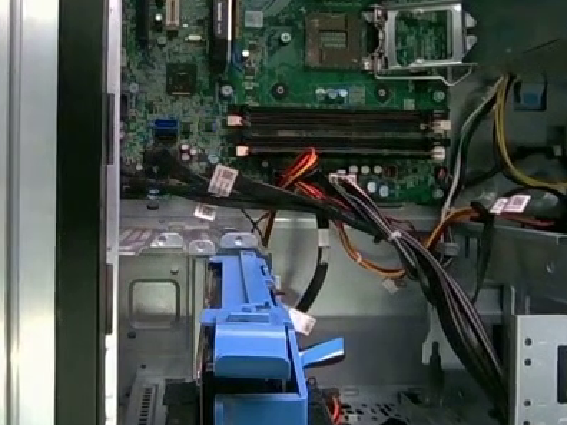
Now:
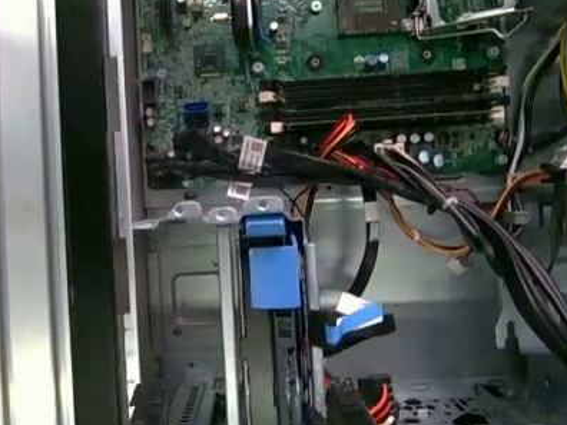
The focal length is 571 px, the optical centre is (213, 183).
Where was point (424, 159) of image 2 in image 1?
[372, 189]
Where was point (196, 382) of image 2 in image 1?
[148, 383]
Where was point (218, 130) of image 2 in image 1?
[185, 148]
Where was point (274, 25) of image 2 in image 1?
[245, 52]
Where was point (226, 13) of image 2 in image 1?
[201, 36]
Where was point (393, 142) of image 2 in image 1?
[346, 173]
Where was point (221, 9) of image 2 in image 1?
[196, 31]
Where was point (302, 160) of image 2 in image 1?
[267, 189]
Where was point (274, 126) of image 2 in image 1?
[239, 150]
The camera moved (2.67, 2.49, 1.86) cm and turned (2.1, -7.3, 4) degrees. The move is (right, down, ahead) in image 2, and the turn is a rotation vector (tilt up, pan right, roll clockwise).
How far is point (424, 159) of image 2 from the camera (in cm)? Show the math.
In image 1: (372, 189)
Lens distortion: small
With the camera's turn undone = (372, 189) rotated by (-2.1, 7.3, -4) degrees = (455, 196)
Shift in y = 196 - 159 = 37 px
Pixels from centre = 196 - 183 = 13 px
Depth = (focal length × move down - pixels from centre × move ahead) / shift = (571 × 2.49 - 13 × 1.86) / 37 = (1421.79 - 24.18) / 37 = 1397.61 / 37 = 37.8 cm
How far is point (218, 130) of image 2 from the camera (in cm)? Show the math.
In image 1: (185, 148)
Lens distortion: small
With the camera's turn undone = (185, 148) rotated by (-2.1, 7.3, -4) degrees = (256, 168)
Shift in x = 256 - 218 = 38 px
Pixels from centre = 256 - 213 = 43 px
Depth = (focal length × move right - pixels from centre × move ahead) / shift = (571 × 2.67 - 43 × 1.86) / 38 = (1524.57 - 79.98) / 38 = 1444.59 / 38 = 38.0 cm
